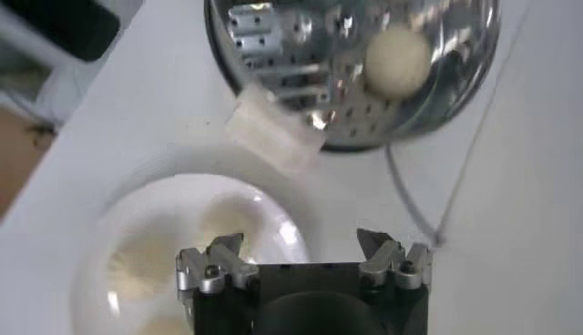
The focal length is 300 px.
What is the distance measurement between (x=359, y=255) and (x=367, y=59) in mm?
306

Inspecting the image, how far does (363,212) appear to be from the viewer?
19.59 inches

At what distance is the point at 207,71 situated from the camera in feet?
1.475

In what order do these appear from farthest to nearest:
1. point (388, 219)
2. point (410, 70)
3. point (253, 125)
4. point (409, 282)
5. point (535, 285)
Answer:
1. point (535, 285)
2. point (388, 219)
3. point (410, 70)
4. point (253, 125)
5. point (409, 282)

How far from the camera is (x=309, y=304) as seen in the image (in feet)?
0.433

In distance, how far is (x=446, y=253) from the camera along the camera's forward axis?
0.527m

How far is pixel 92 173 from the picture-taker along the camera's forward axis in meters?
0.405

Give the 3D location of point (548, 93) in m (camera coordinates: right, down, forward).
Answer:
(0.518, -0.161, 0.601)

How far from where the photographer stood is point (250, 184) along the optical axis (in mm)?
455

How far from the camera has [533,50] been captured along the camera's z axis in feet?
1.958

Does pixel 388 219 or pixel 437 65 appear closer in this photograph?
pixel 437 65

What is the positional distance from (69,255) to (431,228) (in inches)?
21.81

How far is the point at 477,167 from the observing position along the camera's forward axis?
1.814 feet

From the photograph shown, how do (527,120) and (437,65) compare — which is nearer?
(437,65)

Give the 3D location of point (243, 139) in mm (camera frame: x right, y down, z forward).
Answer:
(-44, -29, 268)

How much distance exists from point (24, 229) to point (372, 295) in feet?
1.479

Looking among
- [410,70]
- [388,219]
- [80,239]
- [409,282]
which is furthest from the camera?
[388,219]

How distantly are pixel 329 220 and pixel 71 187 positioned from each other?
36.9 cm

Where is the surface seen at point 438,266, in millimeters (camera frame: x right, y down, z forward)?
(254, 163, 522)

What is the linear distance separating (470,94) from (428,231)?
0.298 m

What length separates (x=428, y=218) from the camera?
0.524 meters

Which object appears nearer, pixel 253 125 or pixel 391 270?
pixel 391 270

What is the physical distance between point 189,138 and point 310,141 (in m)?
0.238
